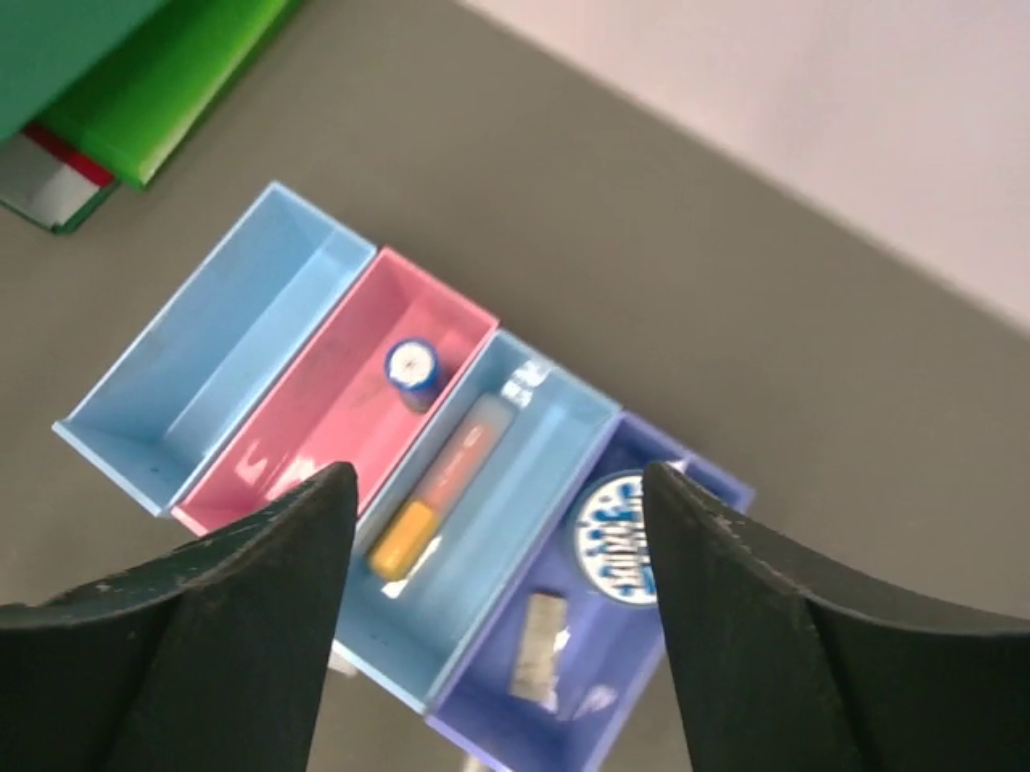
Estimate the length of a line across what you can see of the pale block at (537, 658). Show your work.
Real span: about 5.7 cm
Endpoints: (530, 700), (550, 596)
Apparent span = sqrt((550 - 530)^2 + (700 - 596)^2) = 106 px
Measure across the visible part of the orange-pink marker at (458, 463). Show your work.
Real span: about 12.0 cm
Endpoints: (379, 575), (503, 402)
Apparent span = sqrt((503 - 379)^2 + (575 - 402)^2) = 213 px
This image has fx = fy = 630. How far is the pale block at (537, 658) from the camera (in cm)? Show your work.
Depth = focal length * real span / apparent span = 630 * 5.7 / 106 = 33.9 cm
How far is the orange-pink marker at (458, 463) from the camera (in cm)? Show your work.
Depth = focal length * real span / apparent span = 630 * 12.0 / 213 = 35.5 cm
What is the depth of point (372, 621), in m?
0.345
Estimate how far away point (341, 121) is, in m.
0.427
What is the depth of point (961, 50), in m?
0.278
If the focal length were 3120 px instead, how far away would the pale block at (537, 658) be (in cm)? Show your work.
Depth = focal length * real span / apparent span = 3120 * 5.7 / 106 = 167.8 cm
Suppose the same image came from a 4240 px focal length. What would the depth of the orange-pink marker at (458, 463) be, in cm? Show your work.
Depth = focal length * real span / apparent span = 4240 * 12.0 / 213 = 238.9 cm
